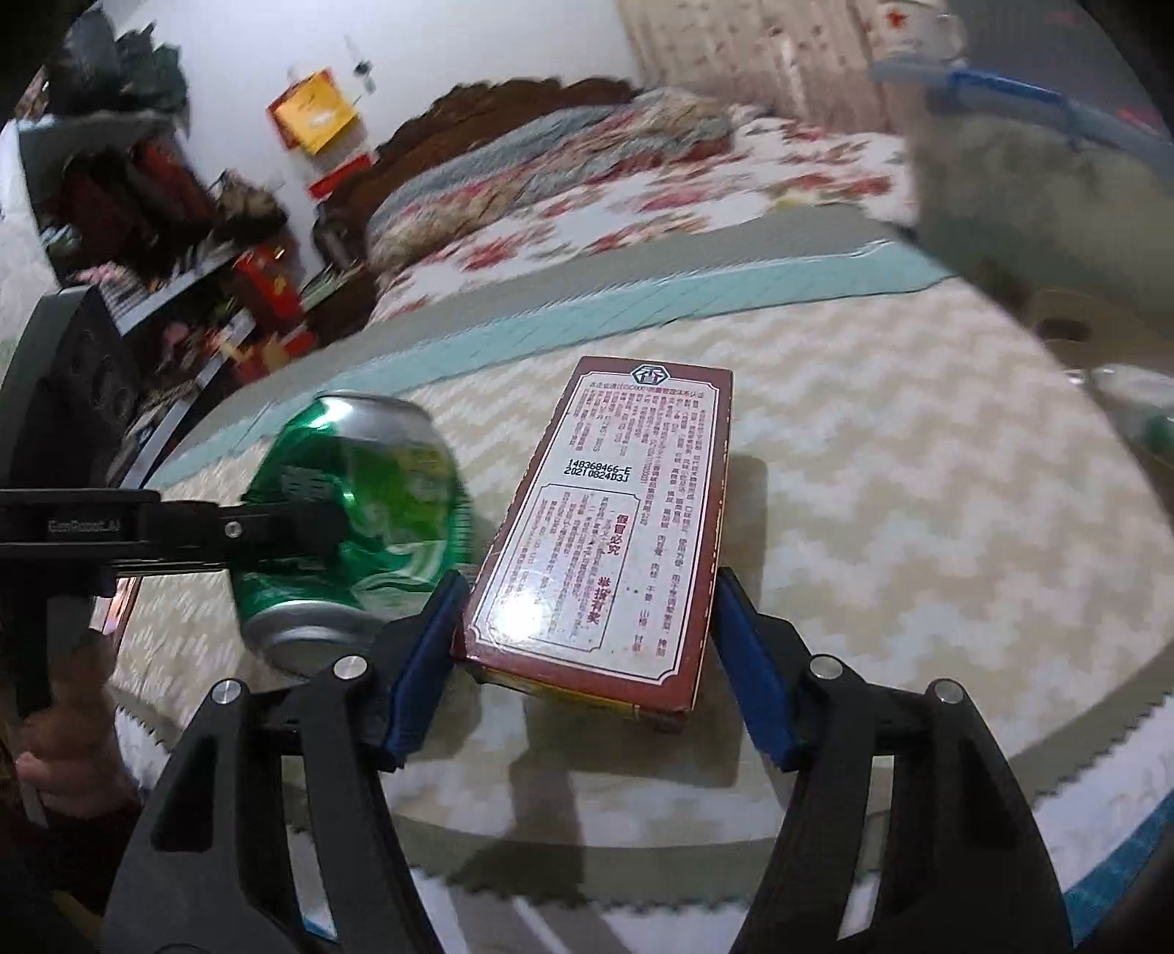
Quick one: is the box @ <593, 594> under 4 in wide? yes
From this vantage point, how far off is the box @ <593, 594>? 4.0 in
